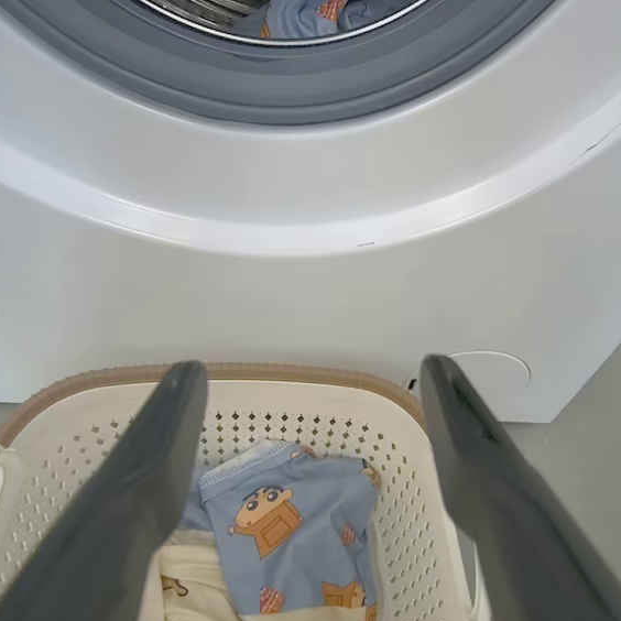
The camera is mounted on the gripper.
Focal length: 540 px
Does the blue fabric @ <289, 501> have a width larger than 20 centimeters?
no
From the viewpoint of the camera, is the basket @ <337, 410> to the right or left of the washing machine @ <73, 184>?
right
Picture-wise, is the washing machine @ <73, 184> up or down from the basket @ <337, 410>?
up
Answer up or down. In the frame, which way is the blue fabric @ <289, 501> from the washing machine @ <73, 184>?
down
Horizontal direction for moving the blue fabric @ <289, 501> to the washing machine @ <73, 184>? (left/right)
left
